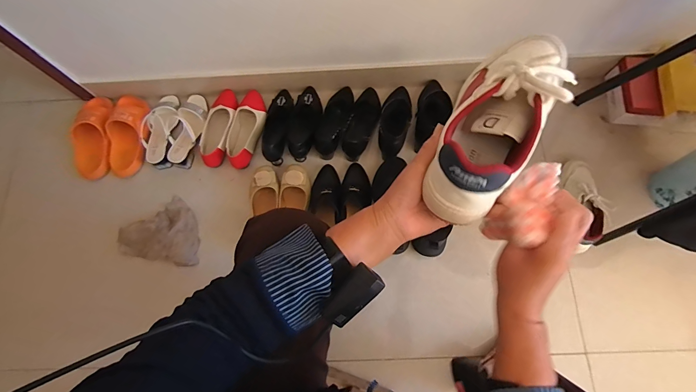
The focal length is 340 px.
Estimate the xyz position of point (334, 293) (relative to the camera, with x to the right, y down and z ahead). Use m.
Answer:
(-0.015, 0.104, 0.365)

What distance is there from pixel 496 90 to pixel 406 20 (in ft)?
2.351

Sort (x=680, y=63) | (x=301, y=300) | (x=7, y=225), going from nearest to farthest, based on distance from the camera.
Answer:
(x=301, y=300), (x=680, y=63), (x=7, y=225)

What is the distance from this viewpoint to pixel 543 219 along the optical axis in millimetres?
353

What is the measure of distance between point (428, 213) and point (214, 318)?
25.7 cm

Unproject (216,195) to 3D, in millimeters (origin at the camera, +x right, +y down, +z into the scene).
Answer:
(-382, -1, 996)

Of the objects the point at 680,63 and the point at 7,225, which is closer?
the point at 680,63

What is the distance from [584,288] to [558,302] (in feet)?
0.365

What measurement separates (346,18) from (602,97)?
765mm

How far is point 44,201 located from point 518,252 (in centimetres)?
126.2

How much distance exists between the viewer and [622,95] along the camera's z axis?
94.8 cm

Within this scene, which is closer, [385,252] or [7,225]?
[385,252]

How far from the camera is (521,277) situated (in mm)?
353

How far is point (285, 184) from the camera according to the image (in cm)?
93.2

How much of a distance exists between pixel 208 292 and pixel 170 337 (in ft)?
0.225

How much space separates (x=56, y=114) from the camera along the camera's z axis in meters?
1.222

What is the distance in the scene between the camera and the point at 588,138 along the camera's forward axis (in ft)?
3.439

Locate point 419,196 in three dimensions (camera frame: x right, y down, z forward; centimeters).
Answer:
(8.1, 0.1, 39.1)

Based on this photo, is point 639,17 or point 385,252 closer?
point 385,252

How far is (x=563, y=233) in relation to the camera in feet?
1.108

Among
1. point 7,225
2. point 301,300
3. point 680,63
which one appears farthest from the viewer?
point 7,225

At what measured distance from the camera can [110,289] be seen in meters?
0.960

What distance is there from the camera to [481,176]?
311 millimetres
